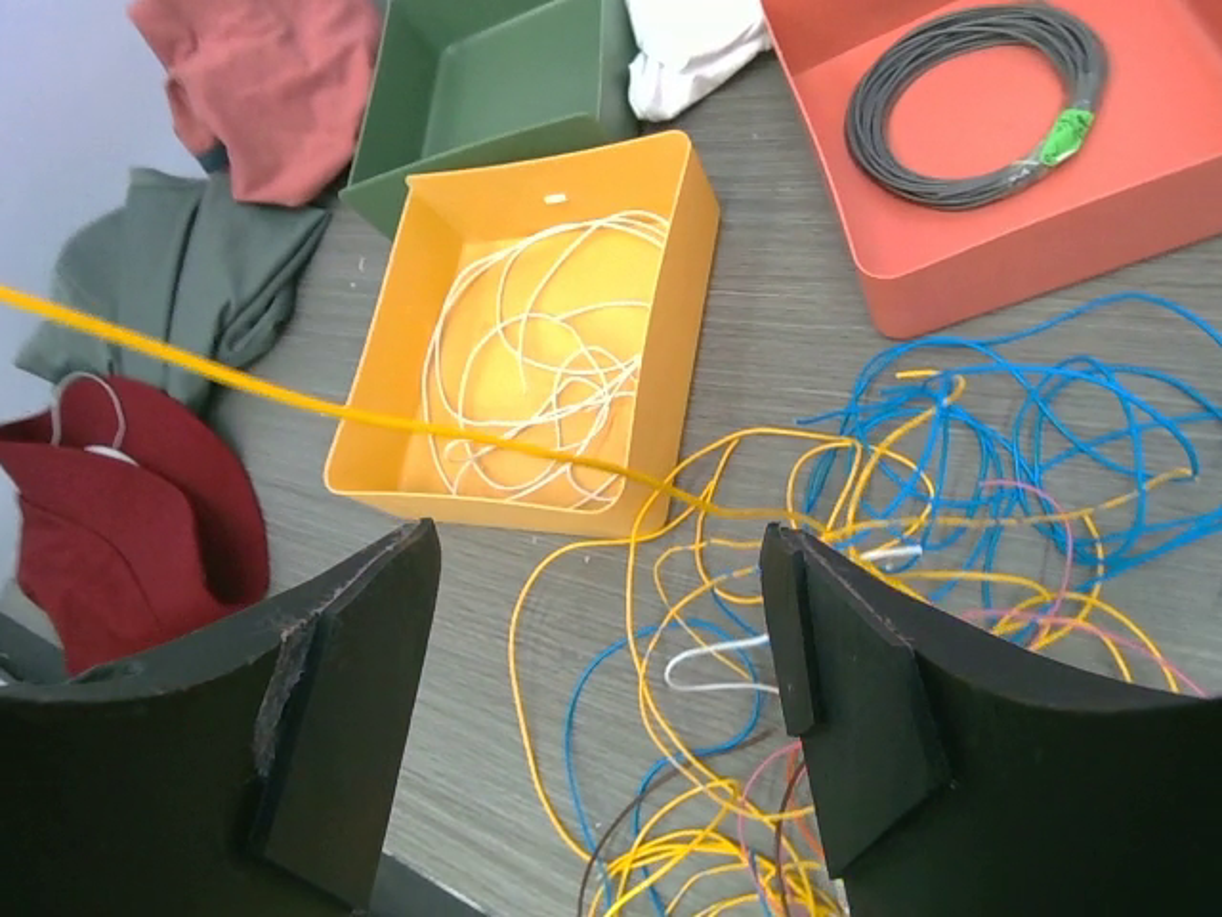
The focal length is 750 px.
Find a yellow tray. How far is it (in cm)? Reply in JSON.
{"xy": [411, 325], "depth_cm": 45.5}
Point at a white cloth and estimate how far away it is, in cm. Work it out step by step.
Position in the image: (688, 48)
Endpoints: (632, 61), (749, 61)
Size in pixels = 749 − 632 = 117 px
True size ≈ 7.0 cm
Depth = focal length × true size / size in pixels = 750 × 7.0 / 117 = 44.9 cm
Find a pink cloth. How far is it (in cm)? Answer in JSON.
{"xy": [258, 77], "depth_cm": 54.3}
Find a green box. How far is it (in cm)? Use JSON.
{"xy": [497, 86], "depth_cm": 54.6}
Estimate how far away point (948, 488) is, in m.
0.323
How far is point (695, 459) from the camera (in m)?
0.378
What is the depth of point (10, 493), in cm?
64.0
